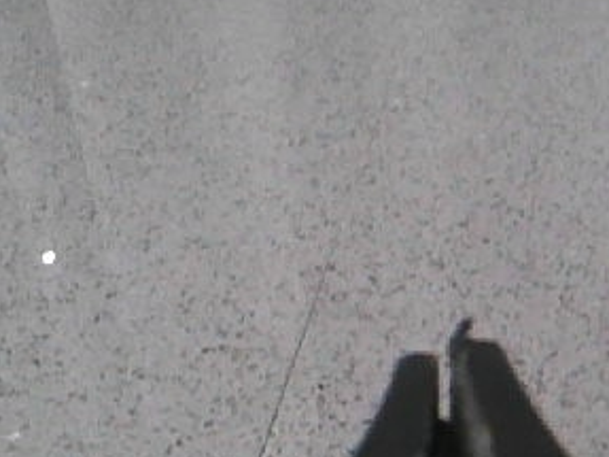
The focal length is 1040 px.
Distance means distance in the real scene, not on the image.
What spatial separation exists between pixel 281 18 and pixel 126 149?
16.0cm

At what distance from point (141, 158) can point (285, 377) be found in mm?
167

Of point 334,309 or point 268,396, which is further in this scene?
point 334,309

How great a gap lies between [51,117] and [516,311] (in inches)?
10.45

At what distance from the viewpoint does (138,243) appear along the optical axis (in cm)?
42.9

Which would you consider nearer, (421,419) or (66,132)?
(421,419)

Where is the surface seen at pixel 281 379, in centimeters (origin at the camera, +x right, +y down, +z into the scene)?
(-0.7, 5.0, 35.6)

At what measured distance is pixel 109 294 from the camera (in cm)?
40.4

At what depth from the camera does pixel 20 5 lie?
656 millimetres

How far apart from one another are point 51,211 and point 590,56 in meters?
0.28

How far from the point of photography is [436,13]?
599 mm

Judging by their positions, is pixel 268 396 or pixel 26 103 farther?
pixel 26 103

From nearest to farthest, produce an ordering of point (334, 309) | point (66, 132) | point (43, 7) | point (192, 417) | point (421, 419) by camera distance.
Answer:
1. point (421, 419)
2. point (192, 417)
3. point (334, 309)
4. point (66, 132)
5. point (43, 7)

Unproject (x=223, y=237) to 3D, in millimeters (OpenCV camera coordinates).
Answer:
(-32, 3, 426)

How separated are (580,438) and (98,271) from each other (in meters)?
0.20

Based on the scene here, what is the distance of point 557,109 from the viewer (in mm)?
491

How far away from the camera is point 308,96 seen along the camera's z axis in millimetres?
523

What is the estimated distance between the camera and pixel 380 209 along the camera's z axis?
1.419ft

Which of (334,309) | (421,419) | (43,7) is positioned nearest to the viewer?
(421,419)

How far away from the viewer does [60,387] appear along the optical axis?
365 mm

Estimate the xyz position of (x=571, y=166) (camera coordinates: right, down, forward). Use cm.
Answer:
(11.7, -2.6, 44.5)

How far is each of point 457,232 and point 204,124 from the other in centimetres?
15.4

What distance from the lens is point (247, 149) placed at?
0.48 m
